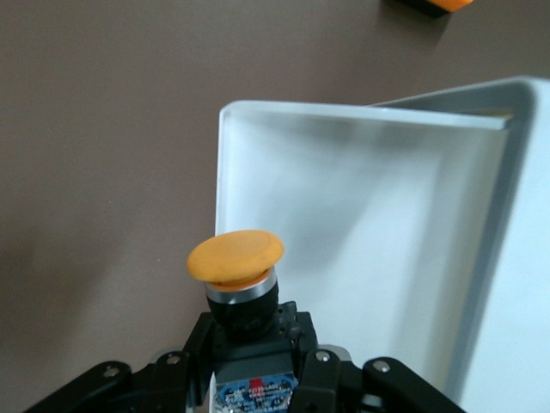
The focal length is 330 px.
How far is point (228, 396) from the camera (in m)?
0.14
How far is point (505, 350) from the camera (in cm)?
15.9
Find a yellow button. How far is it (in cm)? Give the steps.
Position in the image: (239, 255)
Edge pixels: (188, 256), (280, 256)
Size in pixels = 280 - 188 = 92 px
Physical size ≈ 3.9 cm
Depth = focal length × physical size / size in pixels = 330 × 3.9 / 92 = 14.0 cm
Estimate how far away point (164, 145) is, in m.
0.40
